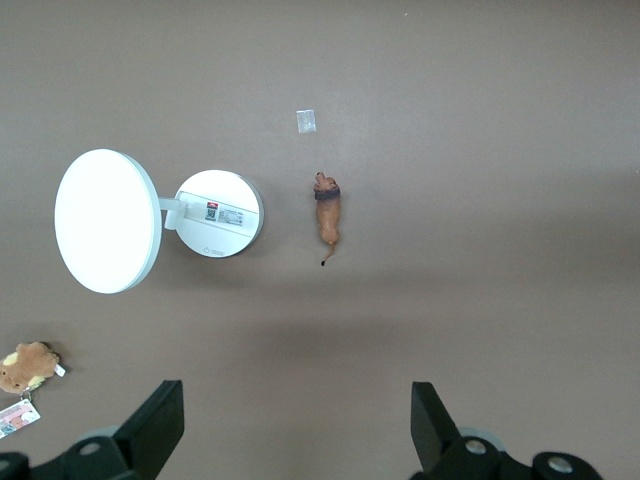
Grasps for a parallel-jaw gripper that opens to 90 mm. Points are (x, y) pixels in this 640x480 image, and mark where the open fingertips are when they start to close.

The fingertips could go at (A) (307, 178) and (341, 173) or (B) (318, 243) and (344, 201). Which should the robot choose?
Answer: A

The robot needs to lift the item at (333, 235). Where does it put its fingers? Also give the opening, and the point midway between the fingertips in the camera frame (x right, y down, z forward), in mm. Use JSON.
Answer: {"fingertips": [[309, 211], [348, 208]], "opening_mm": 52, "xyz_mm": [7, -46, 518]}

